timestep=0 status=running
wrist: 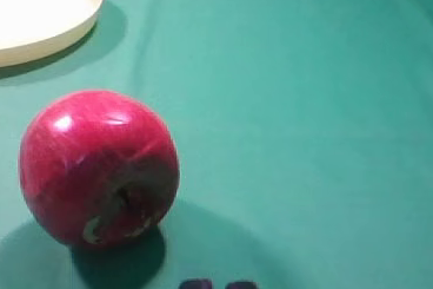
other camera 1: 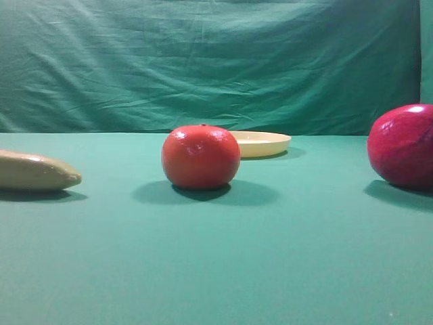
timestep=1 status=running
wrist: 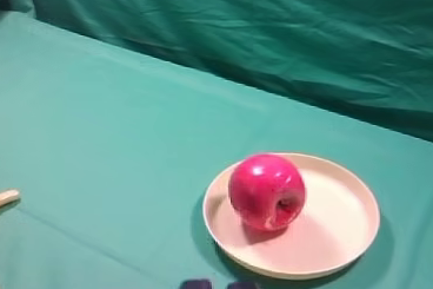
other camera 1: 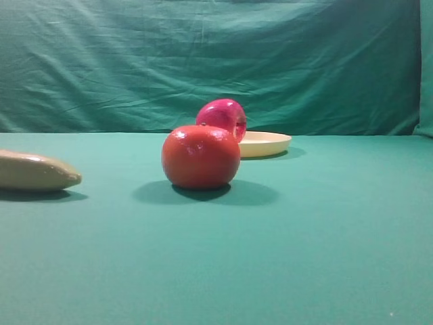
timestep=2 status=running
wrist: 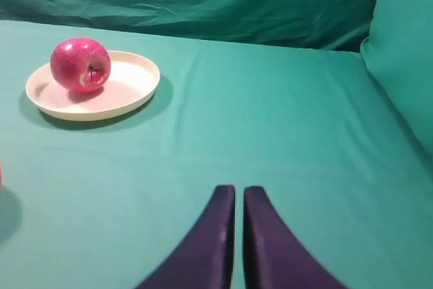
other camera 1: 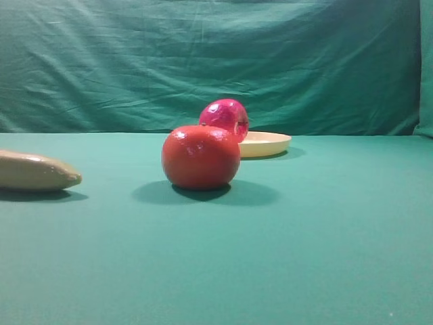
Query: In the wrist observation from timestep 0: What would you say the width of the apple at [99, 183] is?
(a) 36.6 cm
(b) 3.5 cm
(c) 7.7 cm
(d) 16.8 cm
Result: (c)
